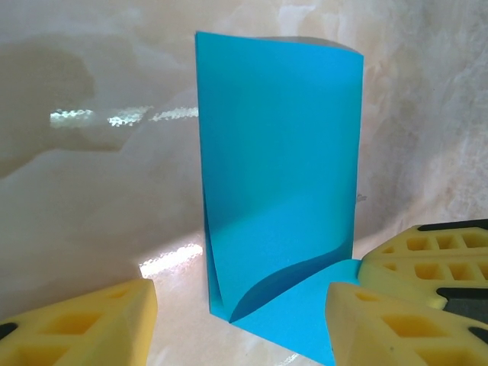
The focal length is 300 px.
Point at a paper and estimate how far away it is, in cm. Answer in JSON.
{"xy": [280, 102], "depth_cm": 11.7}
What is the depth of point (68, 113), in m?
0.074
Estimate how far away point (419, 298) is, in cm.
11.0
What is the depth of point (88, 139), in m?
0.078
